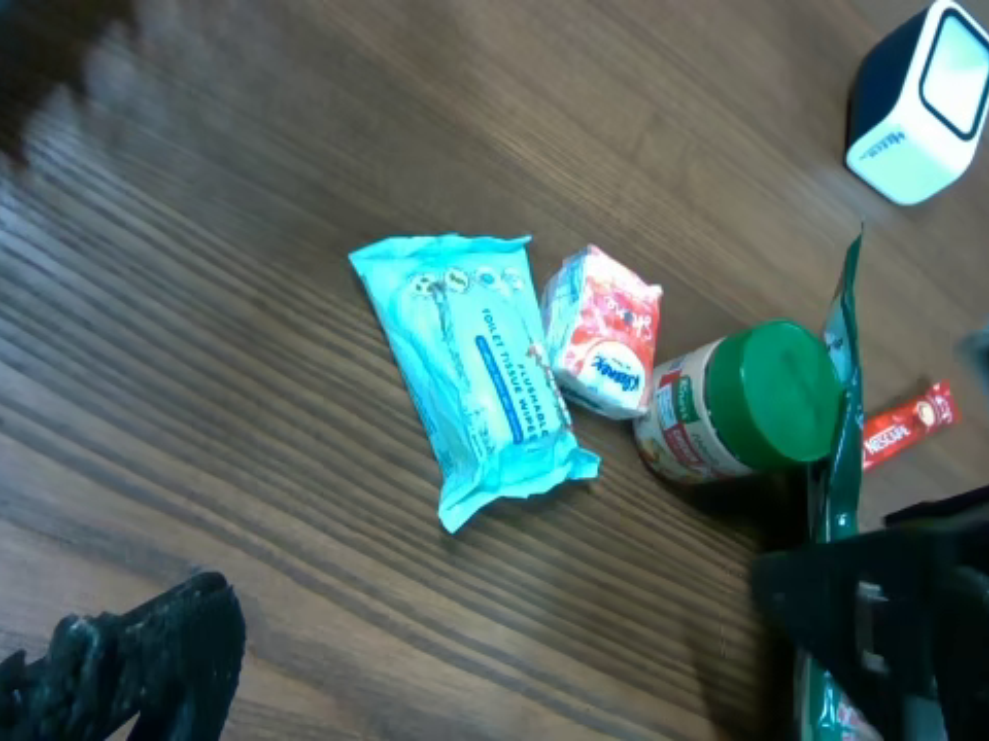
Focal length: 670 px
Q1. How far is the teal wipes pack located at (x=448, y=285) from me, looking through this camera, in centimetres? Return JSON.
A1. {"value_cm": 28.4}

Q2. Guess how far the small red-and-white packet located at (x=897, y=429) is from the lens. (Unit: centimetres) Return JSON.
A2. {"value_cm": 45.4}

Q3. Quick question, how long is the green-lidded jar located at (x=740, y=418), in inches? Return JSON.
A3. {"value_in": 3.9}

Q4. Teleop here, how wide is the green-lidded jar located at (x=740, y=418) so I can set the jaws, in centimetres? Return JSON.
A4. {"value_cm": 6.1}

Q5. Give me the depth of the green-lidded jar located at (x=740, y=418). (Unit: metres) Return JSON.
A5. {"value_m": 0.286}

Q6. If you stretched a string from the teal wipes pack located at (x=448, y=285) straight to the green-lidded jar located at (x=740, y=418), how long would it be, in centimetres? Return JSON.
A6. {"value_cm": 13.7}

